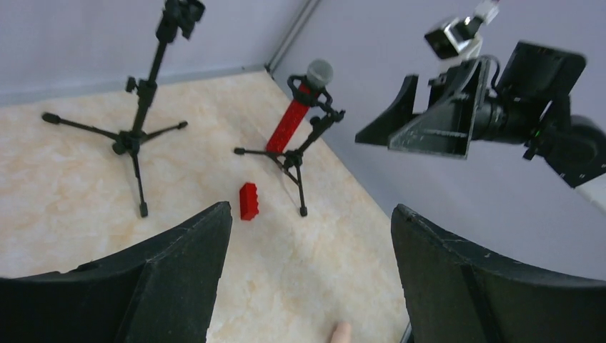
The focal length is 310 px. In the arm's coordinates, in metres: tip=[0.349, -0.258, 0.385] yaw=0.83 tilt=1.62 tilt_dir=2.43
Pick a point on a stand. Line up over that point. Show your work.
Stand: pixel (181, 14)
Spot straight below the gripper: below the image
Error right in the image ~ -0.117 m
Error up in the image ~ 0.278 m
Image right, in the arm's axes = (cos(yaw), sin(yaw)) = (cos(0.83), sin(0.83)) = (0.675, 0.738)
Image up, in the arm's axes = (-sin(yaw), cos(yaw)) = (-0.738, 0.675)
Move = error right * image right + error up * image up = -0.117 * (0.675, 0.738) + 0.278 * (-0.738, 0.675) = (-0.284, 0.101) m
Target = tip + move = (0.349, -0.258) + (-0.284, 0.101) = (0.065, -0.157) m
Distance to move = sqrt((-0.284)**2 + 0.101**2) = 0.301 m
Lined up to begin with (within 0.02 m)? 0.301 >= 0.02, so no
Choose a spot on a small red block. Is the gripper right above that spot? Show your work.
Small red block: pixel (249, 199)
Spot straight below the gripper: below the image
Error right in the image ~ 0.075 m
Error up in the image ~ 0.259 m
Image right, in the arm's axes = (cos(yaw), sin(yaw)) = (cos(0.83), sin(0.83)) = (0.675, 0.738)
Image up, in the arm's axes = (-sin(yaw), cos(yaw)) = (-0.738, 0.675)
Move = error right * image right + error up * image up = 0.075 * (0.675, 0.738) + 0.259 * (-0.738, 0.675) = (-0.141, 0.230) m
Target = tip + move = (0.349, -0.258) + (-0.141, 0.230) = (0.208, -0.028) m
Distance to move = sqrt((-0.141)**2 + 0.230**2) = 0.270 m
Lined up (within 0.02 m)? 0.270 >= 0.02, so no
